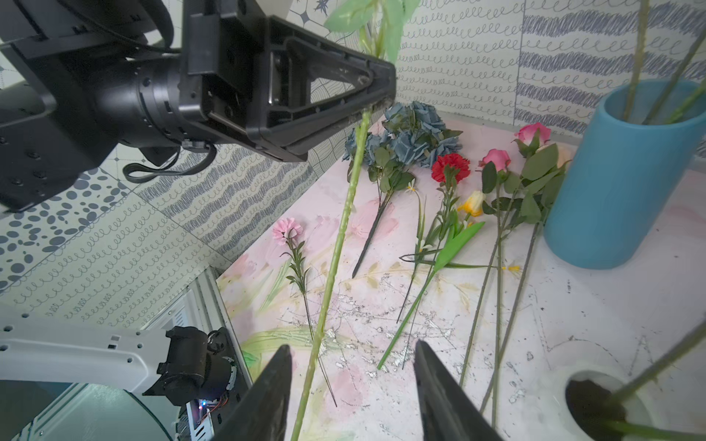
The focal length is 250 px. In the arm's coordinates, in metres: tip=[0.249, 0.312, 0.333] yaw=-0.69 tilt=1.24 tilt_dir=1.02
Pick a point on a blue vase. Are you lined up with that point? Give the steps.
Blue vase: pixel (631, 160)
Where the gripper would land if it went straight down: (441, 431)
Error right in the picture ≈ 0.227 m
Error up in the picture ≈ 0.163 m
Picture right, in the arm's axes = (cos(yaw), sin(yaw)) = (cos(-0.69), sin(-0.69)) = (0.771, -0.637)
Picture up, in the arm's axes = (-sin(yaw), cos(yaw)) = (0.637, 0.771)
Move = error right × picture right + error up × picture up = 0.227 × (0.771, -0.637) + 0.163 × (0.637, 0.771) = (0.279, -0.019) m
New position = tip + move = (0.249, 0.312) + (0.279, -0.019) = (0.528, 0.293) m
Distance to move = √(0.279² + (-0.019)²) = 0.280 m
Lined up (within 0.02 m)? 0.280 ≥ 0.02, so no
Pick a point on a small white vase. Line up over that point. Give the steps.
Small white vase: pixel (550, 421)
Where the gripper would land if it went straight down: (441, 431)
Error right in the picture ≈ 0.091 m
Error up in the picture ≈ -0.007 m (measured parallel to the ground, though from here the point appears above the landing spot)
Picture right, in the arm's axes = (cos(yaw), sin(yaw)) = (cos(-0.69), sin(-0.69)) = (0.771, -0.637)
Picture up, in the arm's axes = (-sin(yaw), cos(yaw)) = (0.637, 0.771)
Move = error right × picture right + error up × picture up = 0.091 × (0.771, -0.637) + (-0.007) × (0.637, 0.771) = (0.066, -0.063) m
New position = tip + move = (0.249, 0.312) + (0.066, -0.063) = (0.315, 0.249) m
Distance to move = √(0.066² + (-0.063)²) = 0.091 m
Lined up before moving (within 0.02 m)? 0.091 ≥ 0.02, so no
